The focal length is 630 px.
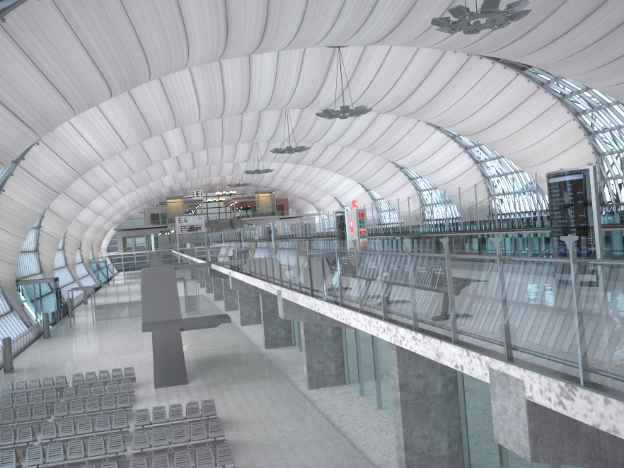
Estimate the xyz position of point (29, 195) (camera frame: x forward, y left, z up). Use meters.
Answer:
(44.41, 20.14, 2.75)

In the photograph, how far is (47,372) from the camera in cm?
3261

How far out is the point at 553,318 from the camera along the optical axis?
466 centimetres

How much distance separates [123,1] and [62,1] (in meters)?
2.43

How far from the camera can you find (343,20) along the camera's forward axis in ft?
106

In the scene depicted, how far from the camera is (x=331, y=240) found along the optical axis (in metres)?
27.4

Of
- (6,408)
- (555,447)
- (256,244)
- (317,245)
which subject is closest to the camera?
(555,447)

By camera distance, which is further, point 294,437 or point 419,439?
point 294,437

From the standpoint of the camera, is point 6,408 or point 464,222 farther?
point 6,408

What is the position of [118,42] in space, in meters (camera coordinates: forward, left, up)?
(27.24, 8.48, 8.42)

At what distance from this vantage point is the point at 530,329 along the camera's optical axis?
195 inches

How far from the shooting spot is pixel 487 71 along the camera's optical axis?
4873 centimetres

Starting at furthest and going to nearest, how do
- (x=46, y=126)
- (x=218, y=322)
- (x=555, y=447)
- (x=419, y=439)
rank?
(x=46, y=126) > (x=218, y=322) > (x=419, y=439) > (x=555, y=447)

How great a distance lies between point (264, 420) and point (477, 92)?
37.6 m

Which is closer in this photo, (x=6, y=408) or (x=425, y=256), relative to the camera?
(x=425, y=256)

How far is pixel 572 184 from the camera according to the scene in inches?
380

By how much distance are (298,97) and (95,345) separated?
80.3ft

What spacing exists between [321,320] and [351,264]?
5.93 meters

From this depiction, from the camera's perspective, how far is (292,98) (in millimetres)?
50490

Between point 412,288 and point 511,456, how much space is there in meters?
8.43

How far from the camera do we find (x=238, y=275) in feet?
73.3

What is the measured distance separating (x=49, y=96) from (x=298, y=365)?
16.8m

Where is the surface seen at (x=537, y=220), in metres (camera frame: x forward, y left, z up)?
(15.27, -5.46, 0.32)
